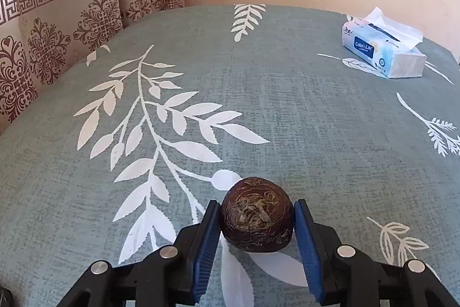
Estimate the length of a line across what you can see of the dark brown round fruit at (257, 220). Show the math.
True span ≈ 3.8 cm
Opposite edges: (257, 177), (257, 252)
Span in the image = 252 − 177 = 75 px
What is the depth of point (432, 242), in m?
0.13
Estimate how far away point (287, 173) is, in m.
0.18
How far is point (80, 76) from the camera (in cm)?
26.2
